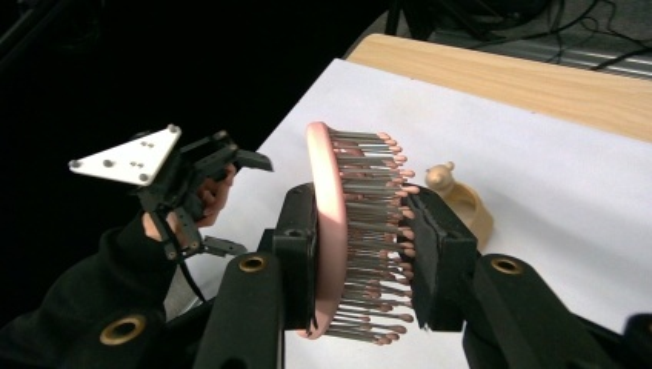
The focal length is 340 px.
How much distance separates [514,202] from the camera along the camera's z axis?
15.23 inches

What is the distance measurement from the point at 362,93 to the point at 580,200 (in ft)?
1.217

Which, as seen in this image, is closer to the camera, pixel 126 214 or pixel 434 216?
pixel 434 216

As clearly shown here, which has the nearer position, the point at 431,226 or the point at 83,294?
the point at 431,226

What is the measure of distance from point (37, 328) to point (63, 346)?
33 mm

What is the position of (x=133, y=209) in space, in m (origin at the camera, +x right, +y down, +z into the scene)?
(-0.658, 0.087, 1.138)

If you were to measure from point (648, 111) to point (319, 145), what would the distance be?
0.478 meters

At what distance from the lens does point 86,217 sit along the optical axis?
1.064 meters

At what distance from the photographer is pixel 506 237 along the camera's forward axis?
0.373m

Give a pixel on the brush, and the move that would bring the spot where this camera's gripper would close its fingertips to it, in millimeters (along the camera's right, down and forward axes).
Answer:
(346,231), offset (-3, 5, -27)

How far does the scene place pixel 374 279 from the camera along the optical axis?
0.092 m

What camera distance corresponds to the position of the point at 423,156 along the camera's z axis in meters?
0.478

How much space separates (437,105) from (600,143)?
0.208 m

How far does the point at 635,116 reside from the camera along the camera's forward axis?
0.389 m

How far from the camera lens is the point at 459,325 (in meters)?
0.078

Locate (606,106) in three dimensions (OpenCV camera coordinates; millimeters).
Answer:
(347, -96, 409)

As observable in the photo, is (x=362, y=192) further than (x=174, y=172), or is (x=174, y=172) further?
(x=174, y=172)

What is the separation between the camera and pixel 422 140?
492mm
